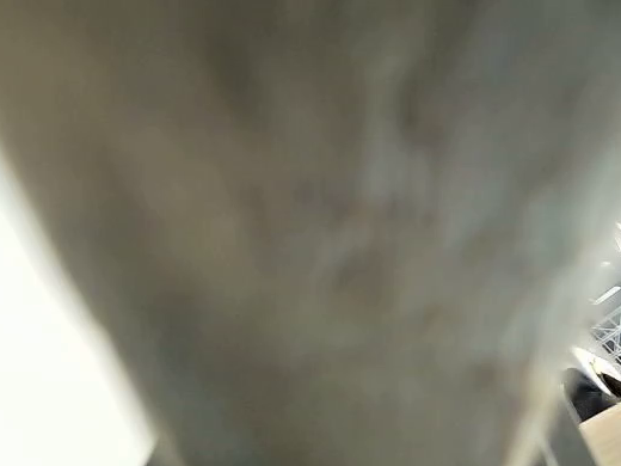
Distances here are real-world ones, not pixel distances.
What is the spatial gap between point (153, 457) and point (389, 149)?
0.060 metres

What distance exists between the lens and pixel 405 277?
0.047 m

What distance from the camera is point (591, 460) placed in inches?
2.03

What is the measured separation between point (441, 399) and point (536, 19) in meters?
0.052

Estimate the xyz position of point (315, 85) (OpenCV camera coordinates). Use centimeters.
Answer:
(0.1, -1.8, 4.6)

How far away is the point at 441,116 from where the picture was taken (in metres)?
0.046

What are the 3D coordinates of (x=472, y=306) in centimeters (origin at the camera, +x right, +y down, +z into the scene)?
(2.3, 1.0, 4.9)

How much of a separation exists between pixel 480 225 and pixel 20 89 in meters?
0.064

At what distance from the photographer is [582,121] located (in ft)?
0.155

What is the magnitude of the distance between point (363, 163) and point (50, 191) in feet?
0.127

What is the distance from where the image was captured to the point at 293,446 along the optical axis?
0.052 m

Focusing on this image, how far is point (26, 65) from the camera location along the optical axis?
0.054m

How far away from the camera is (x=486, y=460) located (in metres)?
0.052

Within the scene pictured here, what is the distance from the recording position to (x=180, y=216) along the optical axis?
51 millimetres

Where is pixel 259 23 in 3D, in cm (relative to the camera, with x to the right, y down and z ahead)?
(-0.5, -2.2, 3.9)

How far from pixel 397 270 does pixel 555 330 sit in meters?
0.030

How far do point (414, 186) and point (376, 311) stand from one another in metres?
0.017

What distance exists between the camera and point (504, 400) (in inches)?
2.06
